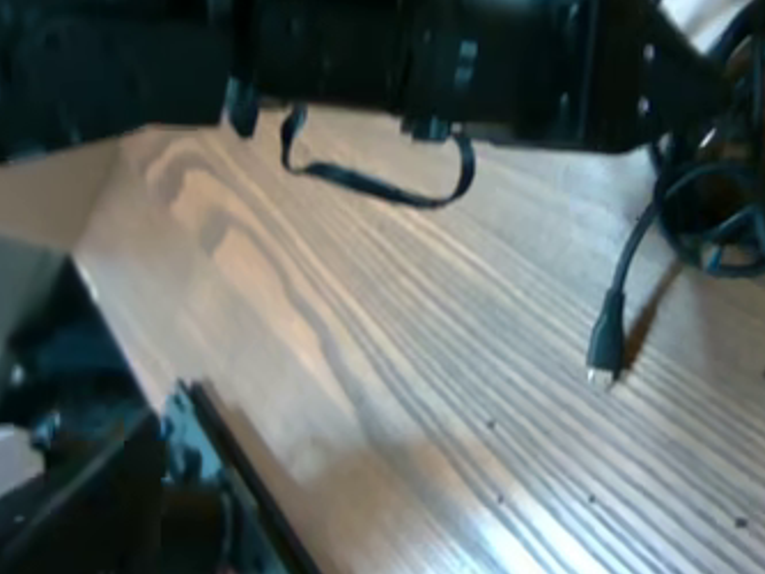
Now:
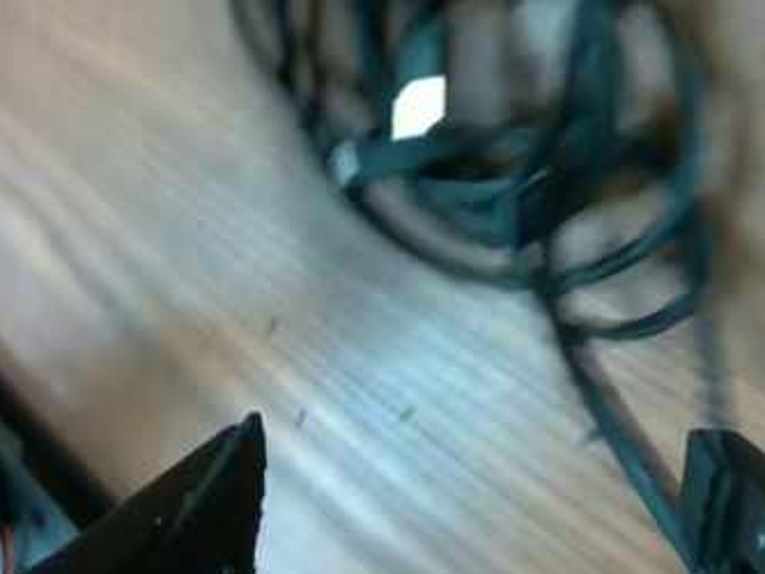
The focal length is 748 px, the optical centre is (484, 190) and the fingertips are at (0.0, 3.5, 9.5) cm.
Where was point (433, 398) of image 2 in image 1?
[613, 489]
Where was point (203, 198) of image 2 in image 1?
[455, 327]
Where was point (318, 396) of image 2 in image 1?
[515, 484]
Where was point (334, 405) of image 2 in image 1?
[527, 492]
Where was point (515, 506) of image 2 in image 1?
out of view
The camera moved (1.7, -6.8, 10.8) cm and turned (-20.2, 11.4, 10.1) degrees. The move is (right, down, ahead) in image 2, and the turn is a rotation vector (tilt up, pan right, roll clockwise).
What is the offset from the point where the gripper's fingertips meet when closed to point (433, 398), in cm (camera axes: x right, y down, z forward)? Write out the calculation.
Match in image 1: (613, 489)
Lens distortion: small
Without the rotation = (613, 489) rotated by (20.2, -11.4, -10.1) degrees = (482, 197)
Parallax in y = 197 - 398 = -201 px
Pixels from centre = 197 - 190 = 7 px
Depth = (focal length * move down - pixels from centre * move ahead) / parallax = (748 * (-6.8) - 7 * 10.8) / (-201) = (-5086.4 - 75.6) / (-201) = -5162 / (-201) = 25.7 cm
Right of the camera = (x - centre x) * depth / focal length = (433 - 484) * 25.7 / 748 = -1.8 cm
Down from the camera = (y - centre y) * depth / focal length = (398 - 190) * 25.7 / 748 = 7.1 cm
Offset = (right, down, depth) - fingertips = (-1.8, 7.1, 25.7) - (0.0, 3.5, 9.5) = (-1.8, 3.6, 16.2) cm
Between the fingers? no
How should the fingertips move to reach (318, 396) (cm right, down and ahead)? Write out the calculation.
Match in image 1: (515, 484)
Lens distortion: small
Without the rotation = (515, 484) rotated by (20.2, -11.4, -10.1) degrees = (393, 211)
Parallax in y = 211 - 396 = -185 px
Pixels from centre = 211 - 190 = 21 px
Depth = (focal length * move down - pixels from centre * move ahead) / parallax = (748 * (-6.8) - 21 * 10.8) / (-185) = (-5086.4 - 226.8) / (-185) = -5313.2 / (-185) = 28.7 cm
Right of the camera = (x - centre x) * depth / focal length = (318 - 484) * 28.7 / 748 = -6.4 cm
Down from the camera = (y - centre y) * depth / focal length = (396 - 190) * 28.7 / 748 = 7.9 cm
Offset = (right, down, depth) - fingertips = (-6.4, 7.9, 28.7) - (0.0, 3.5, 9.5) = (-6.4, 4.4, 19.2) cm
Between the fingers? no
